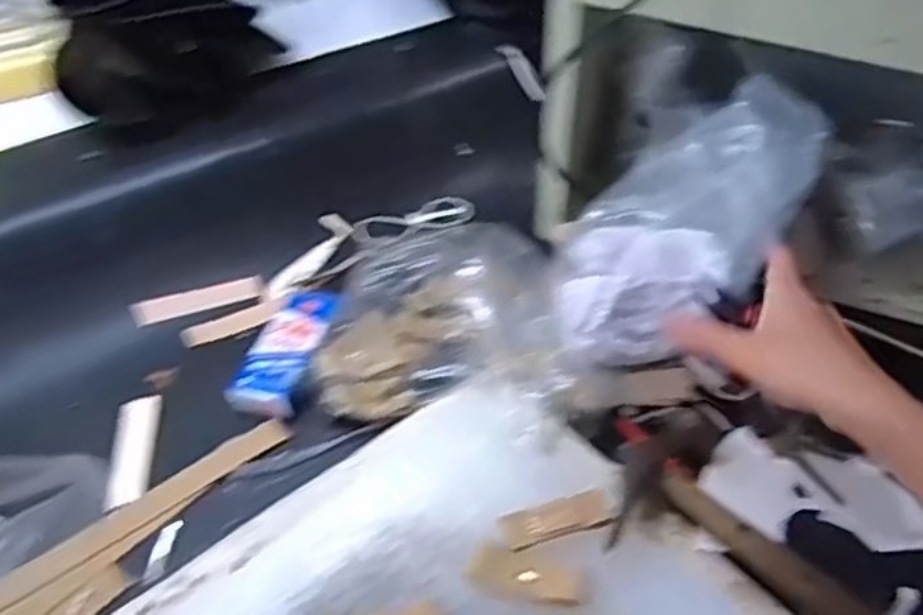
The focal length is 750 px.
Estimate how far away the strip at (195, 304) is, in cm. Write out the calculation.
Edge pixels: (133, 316), (261, 285)
Real size ≈ 10.4 cm
Size in the image = sqrt((261 - 133)^2 + (316 - 285)^2) = 132 px
Distance = focal length * real size / size in the image = 750 * 10.4 / 132 = 59.1 cm
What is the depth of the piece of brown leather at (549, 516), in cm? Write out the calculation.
Edge pixels: (502, 535), (611, 504)
Real size ≈ 6.2 cm
Size in the image = sqrt((611 - 502)^2 + (535 - 504)^2) = 113 px
Distance = focal length * real size / size in the image = 750 * 6.2 / 113 = 41.2 cm
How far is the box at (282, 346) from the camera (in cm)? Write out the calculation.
Edge pixels: (305, 291), (254, 414)
Real size ≈ 9.7 cm
Size in the image = sqrt((305 - 254)^2 + (414 - 291)^2) = 133 px
Distance = focal length * real size / size in the image = 750 * 9.7 / 133 = 54.7 cm
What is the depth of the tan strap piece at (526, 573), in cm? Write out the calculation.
Edge pixels: (469, 563), (586, 592)
Real size ≈ 6.2 cm
Size in the image = sqrt((586 - 469)^2 + (592 - 563)^2) = 121 px
Distance = focal length * real size / size in the image = 750 * 6.2 / 121 = 38.4 cm
